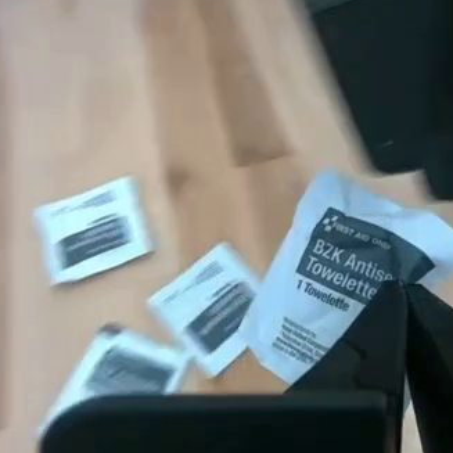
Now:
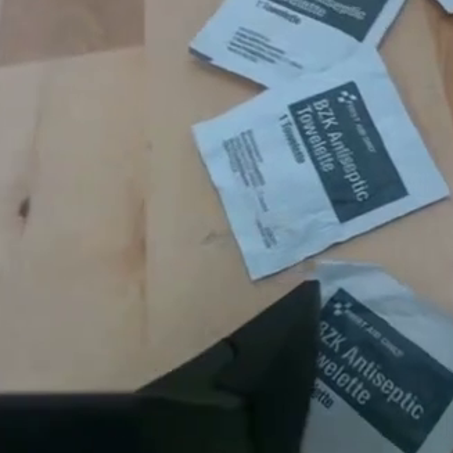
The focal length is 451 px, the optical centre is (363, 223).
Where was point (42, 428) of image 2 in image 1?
on the gripper
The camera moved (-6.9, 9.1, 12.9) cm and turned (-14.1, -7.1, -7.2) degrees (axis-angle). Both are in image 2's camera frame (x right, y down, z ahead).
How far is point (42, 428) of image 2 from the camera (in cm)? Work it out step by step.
In image 1: it moves with the camera, so can't triangulate
Depth by eye ≈ 3.1 cm
